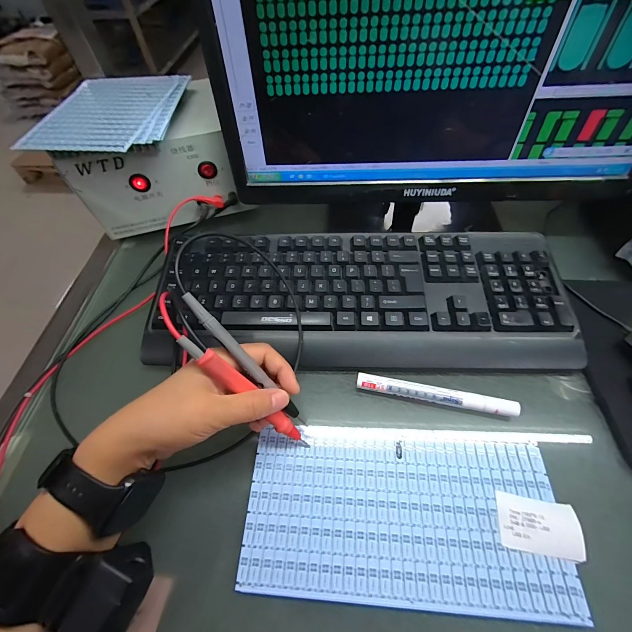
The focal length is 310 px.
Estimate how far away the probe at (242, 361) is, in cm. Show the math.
Opposite edges: (183, 294), (297, 418)
Physical size across the view ≈ 12.9 cm
Apparent size = sqrt((297 - 183)^2 + (418 - 294)^2) = 168 px
Distance = focal length * physical size / apparent size = 310 * 12.9 / 168 = 23.8 cm
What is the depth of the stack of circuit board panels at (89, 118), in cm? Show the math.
Opposite edges: (11, 148), (190, 79)
Physical size across the view ≈ 20.5 cm
Apparent size = sqrt((190 - 11)^2 + (148 - 79)^2) = 192 px
Distance = focal length * physical size / apparent size = 310 * 20.5 / 192 = 33.1 cm
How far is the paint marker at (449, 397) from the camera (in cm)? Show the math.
Opposite edges: (356, 381), (521, 411)
Physical size across the view ≈ 15.6 cm
Apparent size = sqrt((521 - 356)^2 + (411 - 381)^2) = 168 px
Distance = focal length * physical size / apparent size = 310 * 15.6 / 168 = 28.8 cm
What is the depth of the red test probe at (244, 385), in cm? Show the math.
Opposite edges: (177, 339), (308, 445)
Physical size across the view ≈ 13.2 cm
Apparent size = sqrt((308 - 177)^2 + (445 - 339)^2) = 169 px
Distance = focal length * physical size / apparent size = 310 * 13.2 / 169 = 24.2 cm
